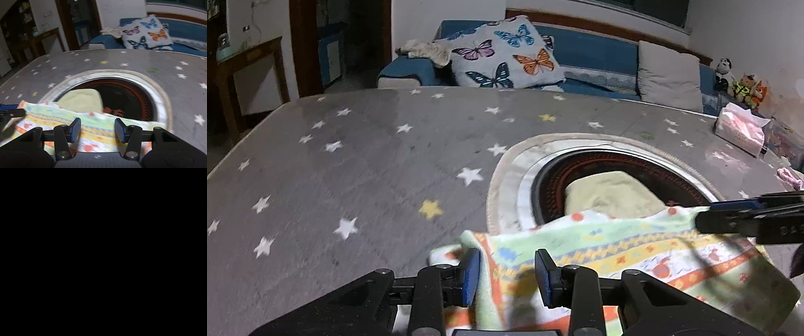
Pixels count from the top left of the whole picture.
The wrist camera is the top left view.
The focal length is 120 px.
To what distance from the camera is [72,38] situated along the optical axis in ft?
7.826

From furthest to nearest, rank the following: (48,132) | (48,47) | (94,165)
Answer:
1. (48,47)
2. (48,132)
3. (94,165)

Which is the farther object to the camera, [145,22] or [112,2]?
[112,2]

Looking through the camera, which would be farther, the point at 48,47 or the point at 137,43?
the point at 48,47

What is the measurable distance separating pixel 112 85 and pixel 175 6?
2.306m

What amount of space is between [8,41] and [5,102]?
462.2cm

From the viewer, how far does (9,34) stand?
296.4 centimetres

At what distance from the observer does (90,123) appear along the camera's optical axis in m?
0.185

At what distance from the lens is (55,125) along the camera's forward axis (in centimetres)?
18.3

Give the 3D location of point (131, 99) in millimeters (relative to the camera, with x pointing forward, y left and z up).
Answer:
(240, -59, -31)

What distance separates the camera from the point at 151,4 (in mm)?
1677

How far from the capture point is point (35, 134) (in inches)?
2.63

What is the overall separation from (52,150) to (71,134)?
0.090 m

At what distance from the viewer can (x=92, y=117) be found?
0.633 ft

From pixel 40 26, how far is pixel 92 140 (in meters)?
3.006

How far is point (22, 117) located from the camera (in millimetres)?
199

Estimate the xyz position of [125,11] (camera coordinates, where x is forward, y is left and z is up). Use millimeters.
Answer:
(1581, -368, 1171)

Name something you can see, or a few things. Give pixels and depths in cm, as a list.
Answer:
- plain beige folded cloth (82,99): 25.1 cm
